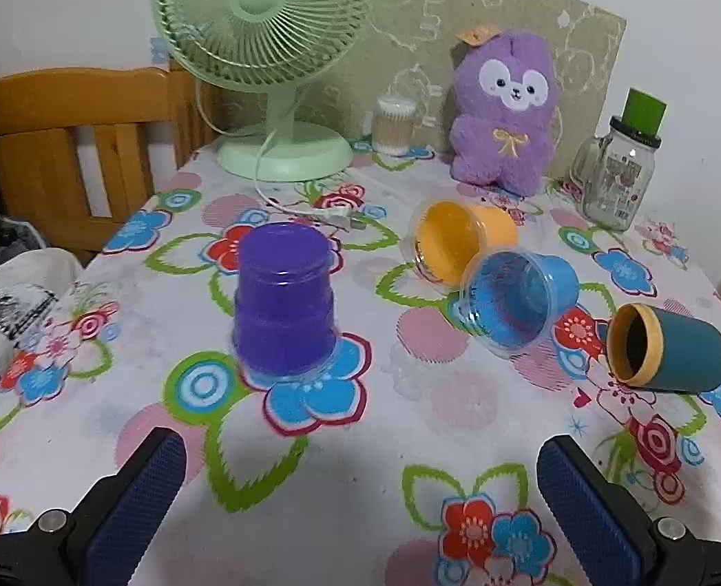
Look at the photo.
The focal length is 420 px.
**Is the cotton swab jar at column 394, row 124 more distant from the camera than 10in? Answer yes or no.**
Yes

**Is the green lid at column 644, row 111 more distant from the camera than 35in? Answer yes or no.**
No

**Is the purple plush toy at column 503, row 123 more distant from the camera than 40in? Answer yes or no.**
No

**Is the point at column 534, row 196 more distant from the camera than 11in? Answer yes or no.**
Yes

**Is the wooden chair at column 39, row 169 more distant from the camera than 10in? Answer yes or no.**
Yes

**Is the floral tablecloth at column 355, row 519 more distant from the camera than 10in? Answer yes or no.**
No

